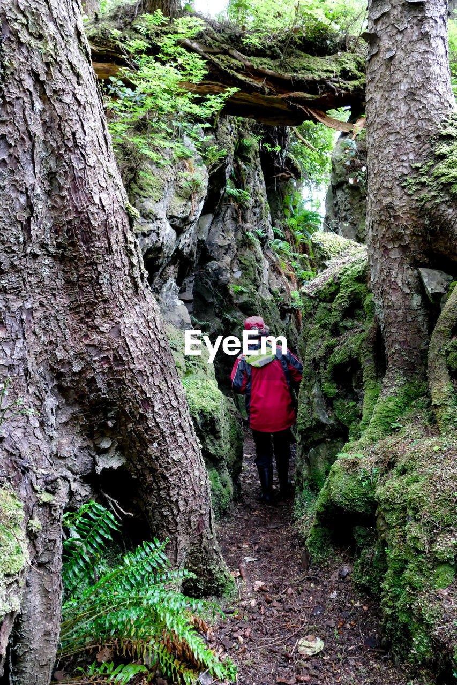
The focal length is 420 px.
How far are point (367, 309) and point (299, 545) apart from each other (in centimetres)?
292

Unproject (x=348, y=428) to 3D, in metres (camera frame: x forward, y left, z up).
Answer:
(5.05, -1.45, -1.04)

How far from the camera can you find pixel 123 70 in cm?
554

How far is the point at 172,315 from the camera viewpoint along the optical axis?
23.5 feet

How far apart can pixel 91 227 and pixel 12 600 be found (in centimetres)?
217

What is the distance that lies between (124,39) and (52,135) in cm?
545

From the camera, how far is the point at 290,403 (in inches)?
253

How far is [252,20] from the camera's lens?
793cm

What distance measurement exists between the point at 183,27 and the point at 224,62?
1.35 metres

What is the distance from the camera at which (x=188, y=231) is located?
716cm

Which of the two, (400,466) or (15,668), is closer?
(15,668)

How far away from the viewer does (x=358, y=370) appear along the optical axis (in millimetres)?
5000

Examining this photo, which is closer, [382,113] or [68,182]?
[68,182]

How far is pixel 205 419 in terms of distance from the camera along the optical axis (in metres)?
5.86

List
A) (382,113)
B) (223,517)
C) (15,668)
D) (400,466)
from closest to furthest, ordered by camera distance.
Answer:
(15,668) → (400,466) → (382,113) → (223,517)

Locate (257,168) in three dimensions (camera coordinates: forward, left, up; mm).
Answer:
(11289, -781, 4708)

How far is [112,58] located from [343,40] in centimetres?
451

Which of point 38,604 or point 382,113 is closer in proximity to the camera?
point 38,604

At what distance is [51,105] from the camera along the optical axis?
2596mm

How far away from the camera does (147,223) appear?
5742mm

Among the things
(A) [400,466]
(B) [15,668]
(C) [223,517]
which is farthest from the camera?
(C) [223,517]

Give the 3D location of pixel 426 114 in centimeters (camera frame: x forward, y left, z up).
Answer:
(414, -196, 226)

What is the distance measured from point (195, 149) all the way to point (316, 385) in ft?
15.1
